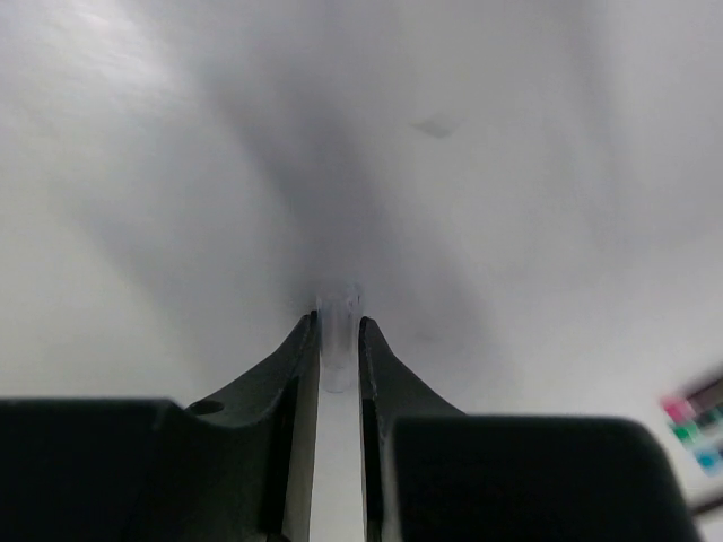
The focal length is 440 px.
<question>Say whether the spot at 416,172 is located less than 300 mm from the camera that shot this. Answer in JSON.</question>
<answer>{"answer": true}</answer>
<question>Answer this for the image: the spot at 194,188 closer to the camera than the spot at 465,212? Answer in JSON.</question>
<answer>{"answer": true}</answer>
<question>For the spot at 343,519 and the spot at 363,121, how much farther from the camera is the first? Report lengths in millimetres. Answer in JSON.</question>
<answer>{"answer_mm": 117}</answer>
<question>How far does the spot at 603,297 lie from the point of view of this shot? Report lengths in millimetres. Answer in JSON.</question>
<answer>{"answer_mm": 176}</answer>
<question>Estimate, in the real 3D scene, the distance from the spot at 416,172 to the spot at 194,188. Report lengths in millimetres. Answer in JSON.</question>
<answer>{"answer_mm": 64}</answer>
